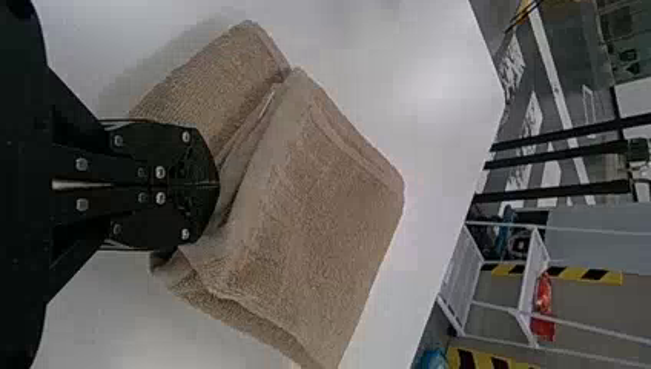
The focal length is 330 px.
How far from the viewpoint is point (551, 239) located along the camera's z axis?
2149 mm

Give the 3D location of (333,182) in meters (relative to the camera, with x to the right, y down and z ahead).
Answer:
(0.003, -0.001, 0.264)

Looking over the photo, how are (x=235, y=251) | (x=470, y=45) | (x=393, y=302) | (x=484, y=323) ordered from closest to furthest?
1. (x=235, y=251)
2. (x=393, y=302)
3. (x=470, y=45)
4. (x=484, y=323)

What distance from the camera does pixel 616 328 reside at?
5.312 ft

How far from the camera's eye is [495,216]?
8.384 ft

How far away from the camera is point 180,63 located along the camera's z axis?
236 millimetres

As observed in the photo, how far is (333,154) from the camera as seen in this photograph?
10.44 inches

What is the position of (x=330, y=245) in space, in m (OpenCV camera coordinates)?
(0.000, 0.048, 0.256)

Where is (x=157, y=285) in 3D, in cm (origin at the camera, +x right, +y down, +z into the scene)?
(-11.0, 6.5, 21.0)

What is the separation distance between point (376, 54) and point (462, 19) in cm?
29.4

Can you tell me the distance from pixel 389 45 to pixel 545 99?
14.565 feet

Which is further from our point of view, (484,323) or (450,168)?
(484,323)

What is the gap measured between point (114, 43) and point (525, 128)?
3840 millimetres

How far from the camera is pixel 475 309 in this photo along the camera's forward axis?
6.757 ft

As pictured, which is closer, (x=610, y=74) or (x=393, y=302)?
(x=393, y=302)

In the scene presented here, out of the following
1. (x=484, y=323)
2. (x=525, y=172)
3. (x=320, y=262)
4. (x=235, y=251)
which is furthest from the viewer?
(x=525, y=172)

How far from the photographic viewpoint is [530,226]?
1.843 meters

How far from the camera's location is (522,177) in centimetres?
315.9

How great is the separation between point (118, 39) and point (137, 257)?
138 millimetres

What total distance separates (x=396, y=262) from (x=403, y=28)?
0.309 meters

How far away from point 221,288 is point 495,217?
2.714 meters

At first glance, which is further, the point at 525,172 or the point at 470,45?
the point at 525,172

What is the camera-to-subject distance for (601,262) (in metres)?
1.873
